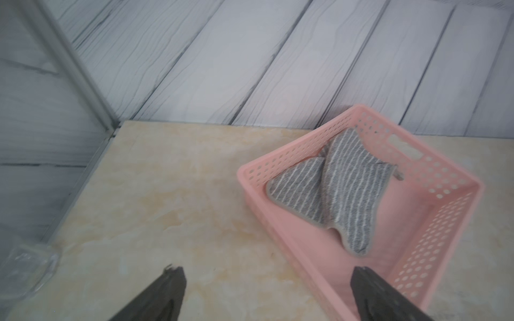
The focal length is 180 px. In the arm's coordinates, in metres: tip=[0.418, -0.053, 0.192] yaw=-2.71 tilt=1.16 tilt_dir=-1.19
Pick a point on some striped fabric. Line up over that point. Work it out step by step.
Striped fabric: pixel (331, 188)
Going straight down, the gripper lands at: (243, 298)
Error right in the image ≈ 0.139 m
Error up in the image ≈ 0.141 m
Image right, in the arm's axes = (cos(yaw), sin(yaw)) = (cos(-2.71), sin(-2.71)) = (-0.908, -0.418)
Image up, in the arm's axes = (-sin(yaw), cos(yaw)) = (0.418, -0.908)
Move = error right × image right + error up × image up = 0.139 × (-0.908, -0.418) + 0.141 × (0.418, -0.908) = (-0.067, -0.186) m
Goal = tip + move = (0.418, -0.053) + (-0.067, -0.186) = (0.351, -0.239) m
Length of the move = √((-0.067)² + (-0.186)²) = 0.198 m
Lined up before moving (within 0.02 m)? 0.198 ≥ 0.02, so no
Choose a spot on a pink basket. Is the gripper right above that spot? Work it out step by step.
Pink basket: pixel (429, 203)
Going straight down, the gripper lands at: (243, 298)
Error right in the image ≈ 0.354 m
Error up in the image ≈ 0.144 m
Image right, in the arm's axes = (cos(yaw), sin(yaw)) = (cos(-2.71), sin(-2.71)) = (-0.908, -0.418)
Image up, in the arm's axes = (-sin(yaw), cos(yaw)) = (0.418, -0.908)
Move = error right × image right + error up × image up = 0.354 × (-0.908, -0.418) + 0.144 × (0.418, -0.908) = (-0.261, -0.279) m
Goal = tip + move = (0.418, -0.053) + (-0.261, -0.279) = (0.157, -0.332) m
Length of the move = √((-0.261)² + (-0.279)²) = 0.382 m
Lined up (within 0.02 m)? 0.382 ≥ 0.02, so no
